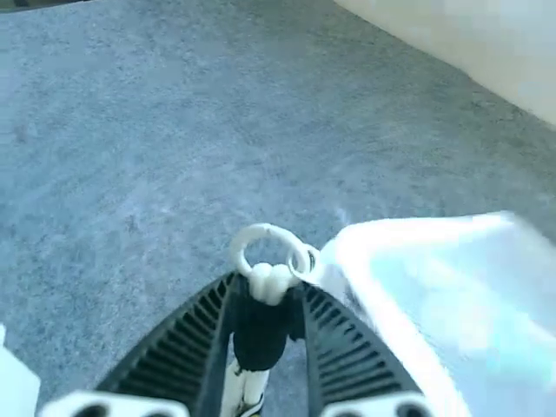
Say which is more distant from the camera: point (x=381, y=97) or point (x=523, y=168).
point (x=381, y=97)
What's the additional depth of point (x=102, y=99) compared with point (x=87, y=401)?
28.8 cm
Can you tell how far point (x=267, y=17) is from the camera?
54.3 cm
